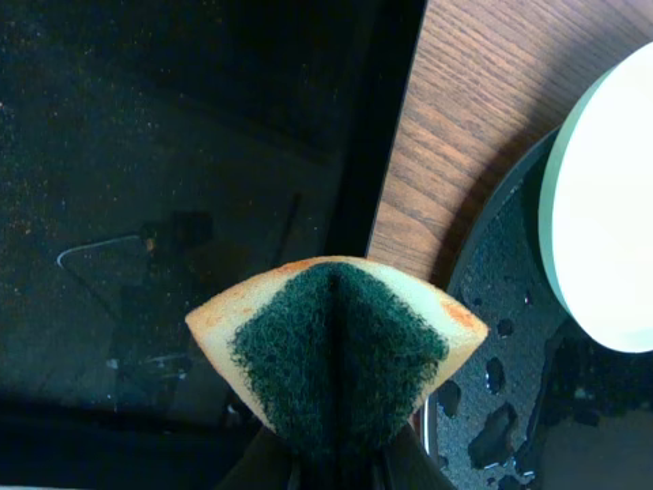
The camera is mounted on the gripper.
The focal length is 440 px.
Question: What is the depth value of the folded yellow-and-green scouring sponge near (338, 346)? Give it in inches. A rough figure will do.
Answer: 3 inches from the camera.

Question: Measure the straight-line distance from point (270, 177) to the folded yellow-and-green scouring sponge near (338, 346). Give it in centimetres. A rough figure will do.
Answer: About 15 centimetres.

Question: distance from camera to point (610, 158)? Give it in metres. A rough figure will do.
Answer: The depth is 0.27 metres.

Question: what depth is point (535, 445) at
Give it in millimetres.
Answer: 269 millimetres from the camera.

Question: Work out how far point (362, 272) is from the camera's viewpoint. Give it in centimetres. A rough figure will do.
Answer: It's roughly 8 centimetres from the lens.

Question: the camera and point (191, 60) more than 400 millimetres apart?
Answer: nope

